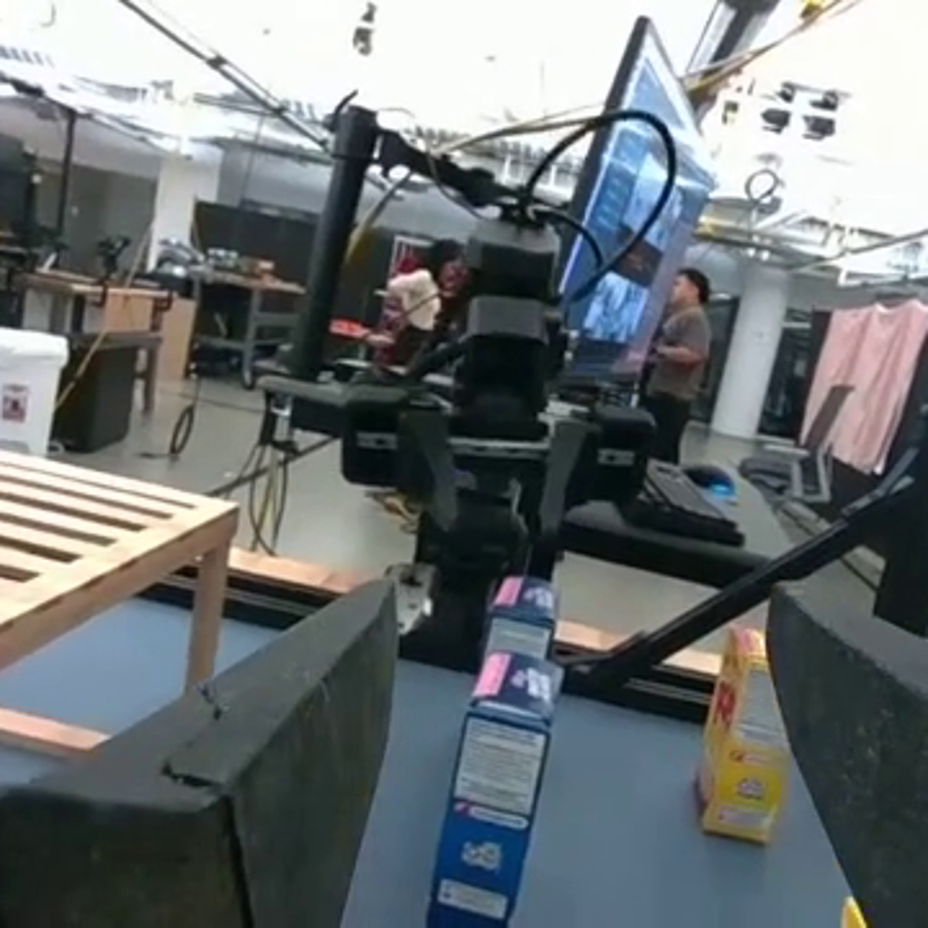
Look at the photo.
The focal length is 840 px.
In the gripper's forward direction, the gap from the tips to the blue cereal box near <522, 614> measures 37.4 centimetres.
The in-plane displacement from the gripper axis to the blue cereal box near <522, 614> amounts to 0.4 centimetres to the left and 21.3 centimetres down.
